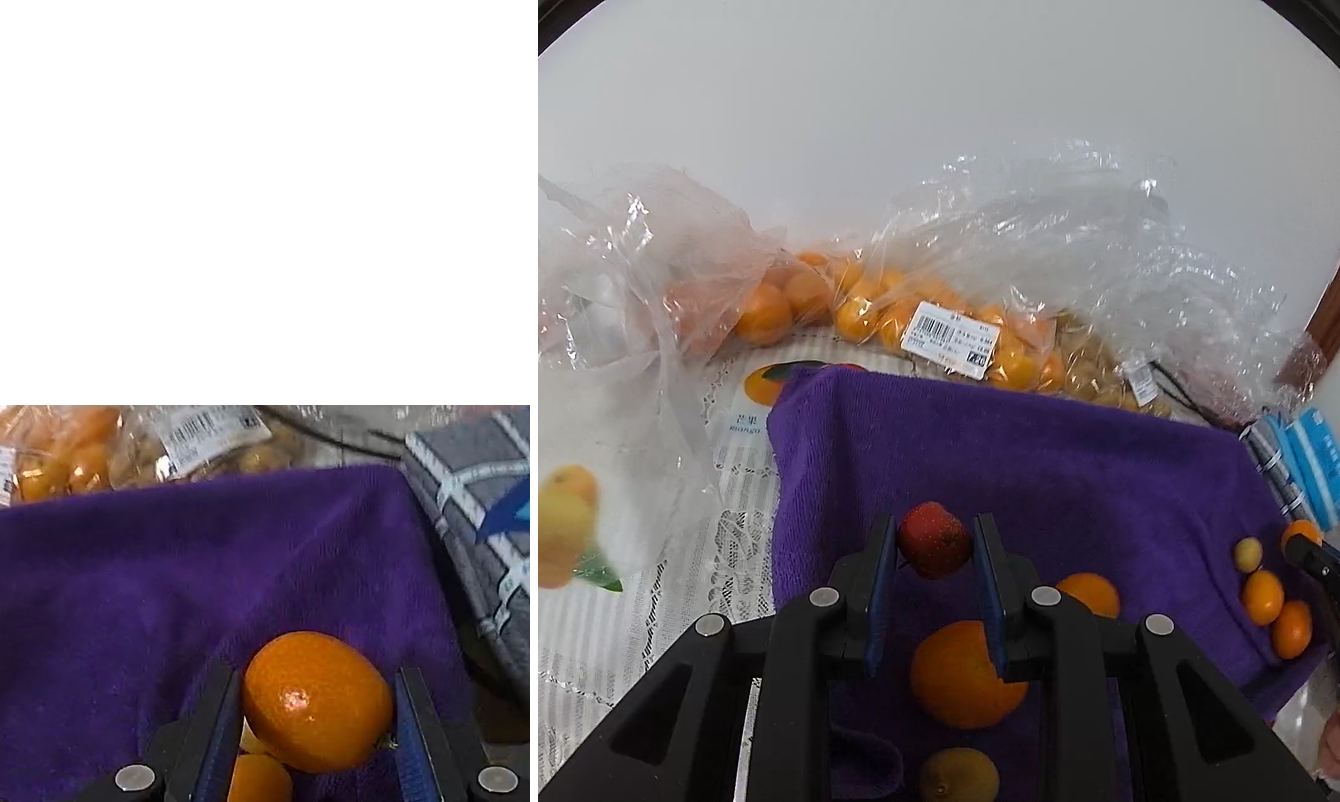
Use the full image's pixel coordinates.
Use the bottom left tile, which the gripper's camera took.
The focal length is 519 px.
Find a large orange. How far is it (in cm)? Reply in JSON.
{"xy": [317, 701], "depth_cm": 10.4}
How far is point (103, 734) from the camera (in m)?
0.17
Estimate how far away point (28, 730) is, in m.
0.17
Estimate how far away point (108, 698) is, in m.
0.18
